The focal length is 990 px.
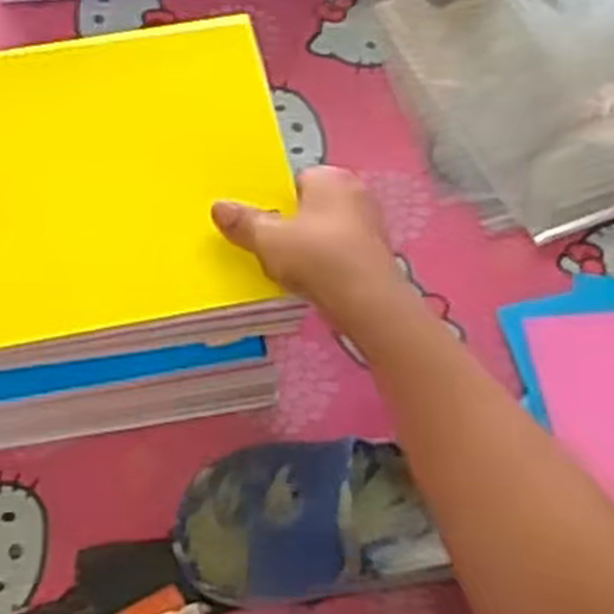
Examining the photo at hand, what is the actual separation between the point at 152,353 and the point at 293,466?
3.91 inches

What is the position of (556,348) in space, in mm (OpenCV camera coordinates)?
(154, 25, 629)

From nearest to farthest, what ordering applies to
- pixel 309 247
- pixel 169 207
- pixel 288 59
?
pixel 309 247 < pixel 169 207 < pixel 288 59

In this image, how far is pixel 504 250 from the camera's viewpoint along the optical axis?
654mm

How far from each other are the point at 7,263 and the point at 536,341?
323 mm

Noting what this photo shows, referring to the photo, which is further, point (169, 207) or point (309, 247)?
point (169, 207)

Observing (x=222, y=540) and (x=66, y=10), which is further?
(x=66, y=10)

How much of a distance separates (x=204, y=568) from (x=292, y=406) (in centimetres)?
10.8

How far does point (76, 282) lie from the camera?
0.535 m

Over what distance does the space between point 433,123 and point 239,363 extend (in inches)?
9.55

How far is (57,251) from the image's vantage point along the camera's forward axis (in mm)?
540

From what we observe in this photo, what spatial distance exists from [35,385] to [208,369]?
97mm

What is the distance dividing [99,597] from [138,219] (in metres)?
0.207

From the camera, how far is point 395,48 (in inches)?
29.04

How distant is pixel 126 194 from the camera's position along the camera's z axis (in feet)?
1.821

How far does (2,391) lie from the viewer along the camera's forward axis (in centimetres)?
53.6

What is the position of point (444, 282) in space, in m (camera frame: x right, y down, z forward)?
(0.088, -0.016, 0.643)

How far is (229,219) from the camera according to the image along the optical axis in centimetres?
53.9

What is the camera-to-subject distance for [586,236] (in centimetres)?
67.2

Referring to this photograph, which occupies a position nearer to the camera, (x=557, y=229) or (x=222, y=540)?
(x=222, y=540)

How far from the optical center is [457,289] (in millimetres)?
639

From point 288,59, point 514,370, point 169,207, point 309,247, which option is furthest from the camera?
point 288,59

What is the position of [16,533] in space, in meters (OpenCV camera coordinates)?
(-0.163, 0.127, 0.553)
